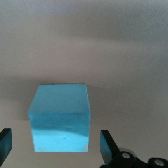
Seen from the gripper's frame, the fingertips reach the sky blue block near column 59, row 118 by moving 5 millimetres right, 25 millimetres up and 10 millimetres back.
